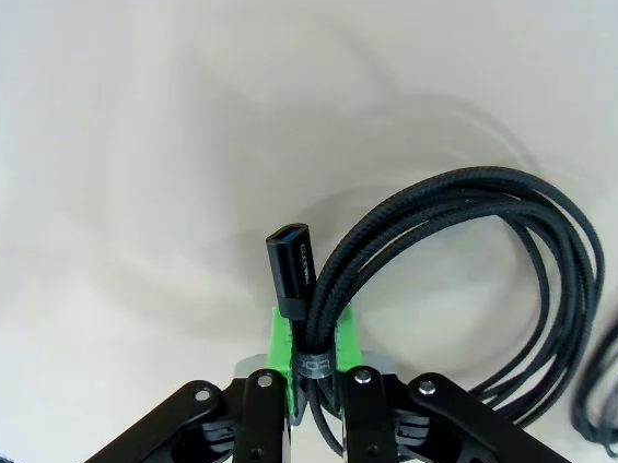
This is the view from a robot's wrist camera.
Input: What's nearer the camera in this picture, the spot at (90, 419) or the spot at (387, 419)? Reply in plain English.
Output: The spot at (387, 419) is in front.
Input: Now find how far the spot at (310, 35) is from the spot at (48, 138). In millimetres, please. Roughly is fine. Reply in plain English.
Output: Best guess: 119 mm.
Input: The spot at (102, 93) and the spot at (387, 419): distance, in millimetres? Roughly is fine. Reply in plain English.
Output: I get 153 mm.
